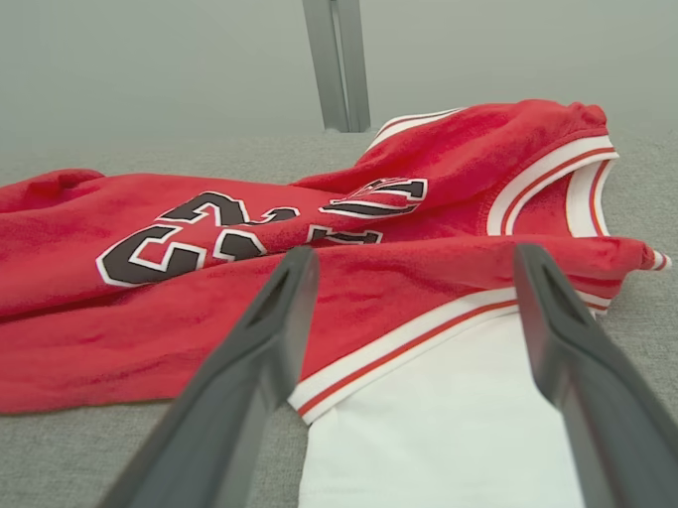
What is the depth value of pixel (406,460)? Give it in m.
0.198 meters

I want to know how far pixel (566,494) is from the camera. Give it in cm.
18.0 centimeters

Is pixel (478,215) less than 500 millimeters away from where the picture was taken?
yes

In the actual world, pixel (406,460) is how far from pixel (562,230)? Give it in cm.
17.6 centimeters

